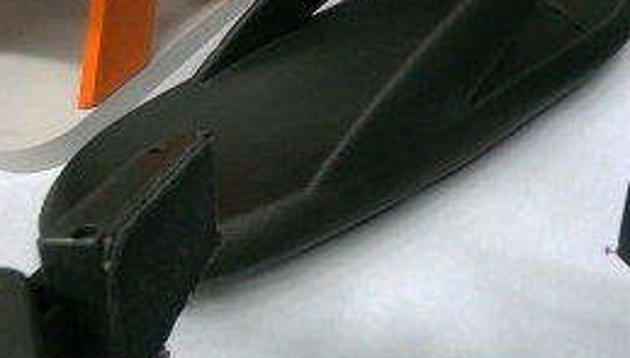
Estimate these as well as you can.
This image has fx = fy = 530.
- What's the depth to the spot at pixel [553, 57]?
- 0.198 m
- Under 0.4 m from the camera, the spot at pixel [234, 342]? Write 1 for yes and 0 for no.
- 1
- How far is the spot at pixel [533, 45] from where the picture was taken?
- 0.208 m
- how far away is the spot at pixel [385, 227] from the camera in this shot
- 0.178 m
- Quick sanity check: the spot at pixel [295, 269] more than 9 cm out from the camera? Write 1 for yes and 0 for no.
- 1
